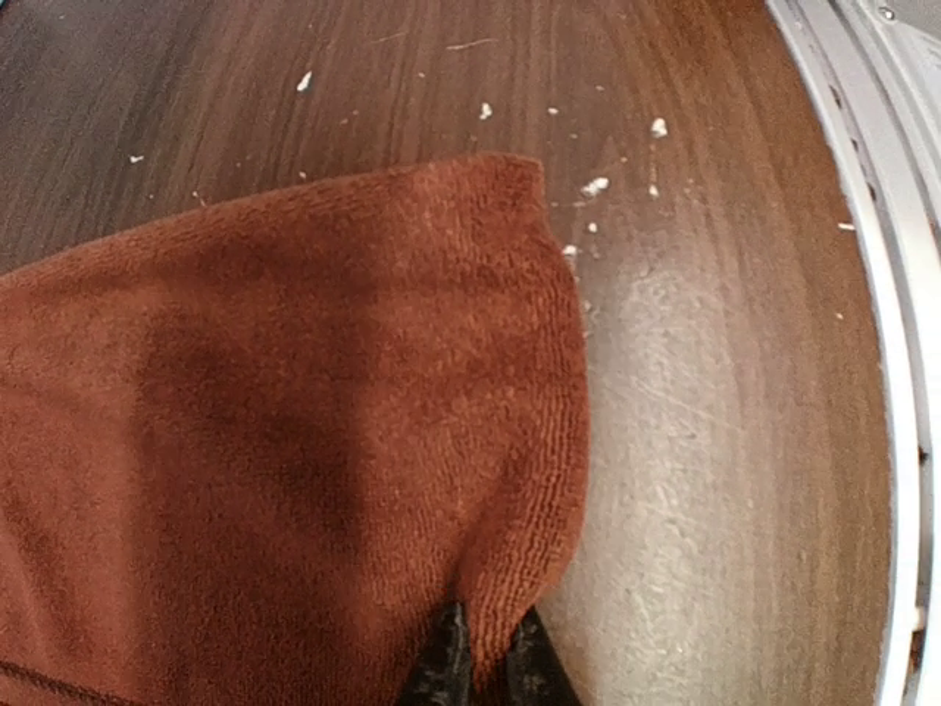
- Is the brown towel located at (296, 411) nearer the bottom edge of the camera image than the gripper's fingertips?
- No.
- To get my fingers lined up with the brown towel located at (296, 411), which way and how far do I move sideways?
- 46 mm to the left or so.
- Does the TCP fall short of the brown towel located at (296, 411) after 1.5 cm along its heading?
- Yes.
